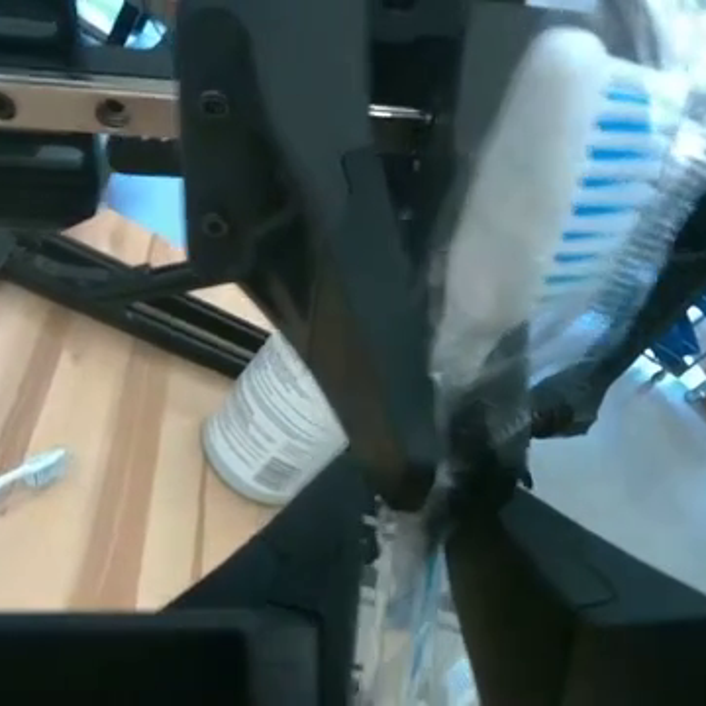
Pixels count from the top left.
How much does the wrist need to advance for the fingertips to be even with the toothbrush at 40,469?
261 millimetres

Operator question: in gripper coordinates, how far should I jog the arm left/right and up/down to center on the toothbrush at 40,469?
left: 209 millimetres, down: 150 millimetres

